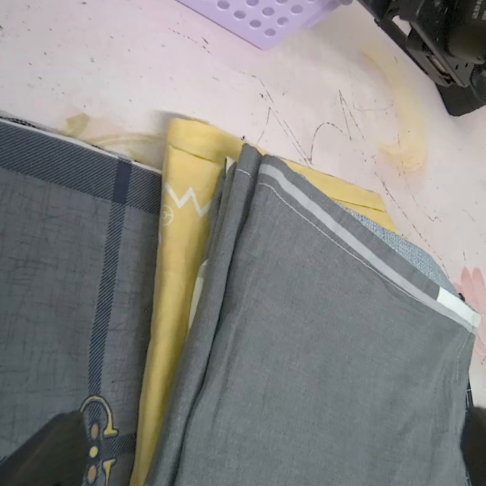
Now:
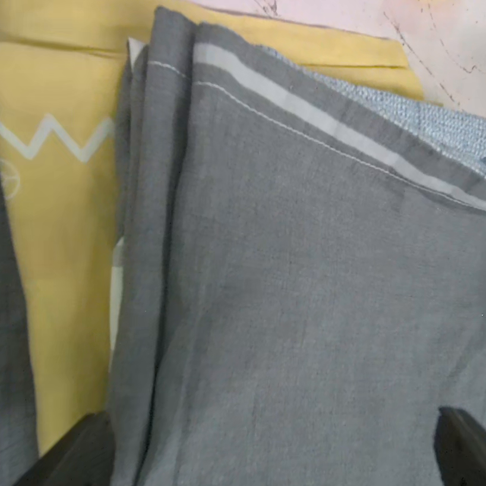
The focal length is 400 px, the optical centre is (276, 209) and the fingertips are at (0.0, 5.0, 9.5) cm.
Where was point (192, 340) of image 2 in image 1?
[235, 325]
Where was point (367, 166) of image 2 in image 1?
[352, 257]
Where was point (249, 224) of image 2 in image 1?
[272, 269]
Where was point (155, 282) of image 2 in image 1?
[222, 284]
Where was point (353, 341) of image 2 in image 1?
[330, 376]
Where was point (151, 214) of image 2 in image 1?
[226, 246]
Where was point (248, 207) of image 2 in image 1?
[273, 259]
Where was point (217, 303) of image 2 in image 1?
[250, 308]
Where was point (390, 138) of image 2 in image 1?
[366, 239]
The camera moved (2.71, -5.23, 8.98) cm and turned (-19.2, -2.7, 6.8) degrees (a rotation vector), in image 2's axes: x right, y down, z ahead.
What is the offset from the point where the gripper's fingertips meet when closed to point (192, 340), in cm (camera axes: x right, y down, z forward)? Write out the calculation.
Match in image 1: (235, 325)
Lens distortion: small
Without the rotation = (235, 325) rotated by (19.2, 2.7, -6.8) degrees = (261, 191)
Disparity in y = 191 - 340 = -149 px
Pixels from centre = 191 - 209 = -18 px
Depth = (focal length · move down - pixels from centre · move ahead) / disparity = (400 · (-5.23) - (-18) · 8.98) / (-149) = (-2092 - (-161.64)) / (-149) = -1930.36 / (-149) = 13.0 cm
Right of the camera ≈ -2.7 cm
Down from the camera ≈ 4.0 cm
From the fingertips = (right, down, depth) - fingertips = (-2.7, 4.0, 13.0) - (0.0, 5.0, 9.5) = (-2.7, -1.0, 3.5) cm
Would the fingertips close on that exact spot? no
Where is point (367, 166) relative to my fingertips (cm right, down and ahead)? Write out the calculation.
Match in image 1: (352, 257)
Lens distortion: small, but non-square pixels can throw off triangulation
Estimated depth ≈ 18.4 cm
Right of the camera ≈ 4.2 cm
Down from the camera ≈ -1.8 cm
From the fingertips = (right, down, depth) - fingertips = (4.2, -1.8, 18.4) - (0.0, 5.0, 9.5) = (4.2, -6.8, 8.9) cm
Would the fingertips close on that exact spot? no
